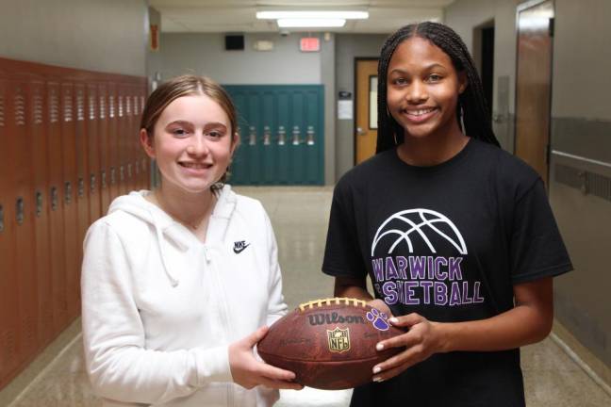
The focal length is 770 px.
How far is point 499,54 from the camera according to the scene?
729 centimetres

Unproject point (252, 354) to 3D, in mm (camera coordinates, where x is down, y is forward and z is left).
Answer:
(300, 1531, 106)

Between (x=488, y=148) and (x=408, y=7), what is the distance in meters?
8.73

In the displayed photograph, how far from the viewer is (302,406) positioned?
3799 millimetres

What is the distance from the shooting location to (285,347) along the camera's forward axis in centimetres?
155

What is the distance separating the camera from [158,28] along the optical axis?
996 cm

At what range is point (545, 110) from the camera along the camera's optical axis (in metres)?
5.69

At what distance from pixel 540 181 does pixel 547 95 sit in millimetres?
4286

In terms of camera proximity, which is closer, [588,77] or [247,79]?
[588,77]

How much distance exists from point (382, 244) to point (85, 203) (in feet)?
14.4

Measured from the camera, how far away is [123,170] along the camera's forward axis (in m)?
7.02

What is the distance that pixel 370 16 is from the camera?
1099cm

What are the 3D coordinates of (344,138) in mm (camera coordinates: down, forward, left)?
(-1184, 13938, -707)

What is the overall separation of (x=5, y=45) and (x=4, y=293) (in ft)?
4.37

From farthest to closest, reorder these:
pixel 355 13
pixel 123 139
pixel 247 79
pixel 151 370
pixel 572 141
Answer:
pixel 247 79, pixel 355 13, pixel 123 139, pixel 572 141, pixel 151 370

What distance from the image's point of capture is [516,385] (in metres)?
1.65

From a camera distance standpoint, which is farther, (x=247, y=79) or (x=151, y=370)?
(x=247, y=79)

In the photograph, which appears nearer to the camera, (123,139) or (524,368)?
(524,368)

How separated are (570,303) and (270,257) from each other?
12.5ft

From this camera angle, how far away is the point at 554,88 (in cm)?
540

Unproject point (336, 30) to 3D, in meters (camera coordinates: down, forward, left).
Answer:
(-2.97, 13.23, -0.53)

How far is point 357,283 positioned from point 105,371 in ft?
2.11

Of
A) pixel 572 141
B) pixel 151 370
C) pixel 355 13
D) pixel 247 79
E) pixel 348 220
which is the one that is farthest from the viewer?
pixel 247 79
